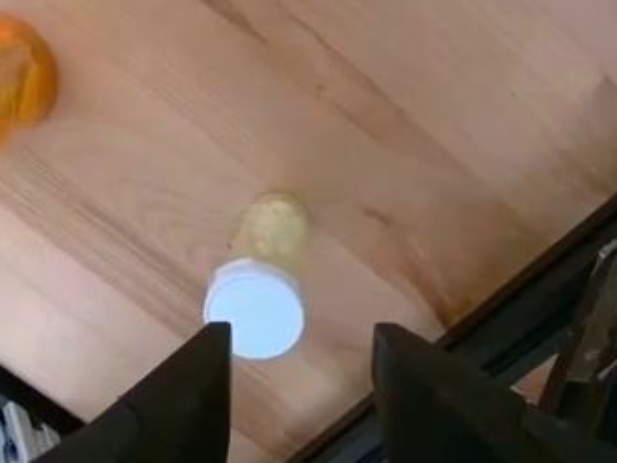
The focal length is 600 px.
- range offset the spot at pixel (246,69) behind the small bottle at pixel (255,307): 0.04 m
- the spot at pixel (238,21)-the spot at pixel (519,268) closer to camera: the spot at pixel (238,21)
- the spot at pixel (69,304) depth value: 0.23 m
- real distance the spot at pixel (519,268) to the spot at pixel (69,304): 0.17 m
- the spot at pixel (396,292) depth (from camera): 0.22 m
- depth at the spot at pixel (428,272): 0.21 m
